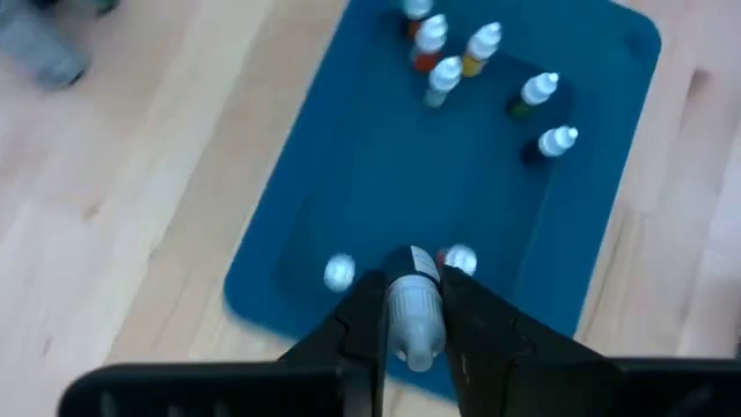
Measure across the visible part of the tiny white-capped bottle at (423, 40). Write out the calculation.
Actual size ≈ 1.9 cm
Edge pixels: (414, 36), (441, 47)
Size in the image = √((441 − 414)² + (47 − 36)²) = 29 px
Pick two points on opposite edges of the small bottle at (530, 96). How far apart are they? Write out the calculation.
Actual size ≈ 4.1 cm
Edge pixels: (512, 115), (554, 73)
Size in the image = √((554 − 512)² + (115 − 73)²) = 59 px
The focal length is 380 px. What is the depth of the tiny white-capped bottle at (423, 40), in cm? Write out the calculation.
Depth = focal length × actual size / size in the image = 380 × 1.9 / 29 = 24.9 cm
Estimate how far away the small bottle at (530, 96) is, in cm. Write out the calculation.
Depth = focal length × actual size / size in the image = 380 × 4.1 / 59 = 26.4 cm
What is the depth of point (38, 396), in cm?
23.3
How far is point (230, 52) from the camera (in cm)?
27.2
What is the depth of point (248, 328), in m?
0.249
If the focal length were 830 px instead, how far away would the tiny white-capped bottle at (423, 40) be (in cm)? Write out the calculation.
Depth = focal length × actual size / size in the image = 830 × 1.9 / 29 = 54.4 cm
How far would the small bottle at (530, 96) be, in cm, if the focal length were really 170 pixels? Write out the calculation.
Depth = focal length × actual size / size in the image = 170 × 4.1 / 59 = 11.8 cm
